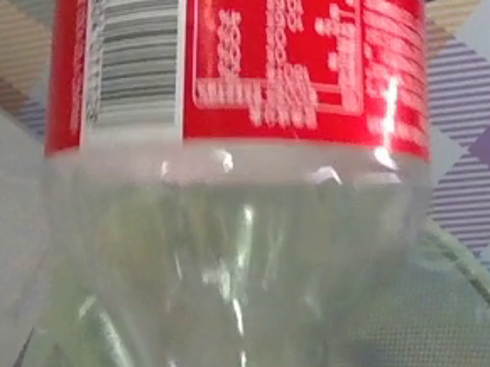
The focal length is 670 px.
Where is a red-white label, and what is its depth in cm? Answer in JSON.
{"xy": [244, 24], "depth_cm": 8.9}
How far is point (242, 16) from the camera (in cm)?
8.9
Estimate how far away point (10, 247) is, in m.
0.583
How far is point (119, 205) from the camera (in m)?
0.088
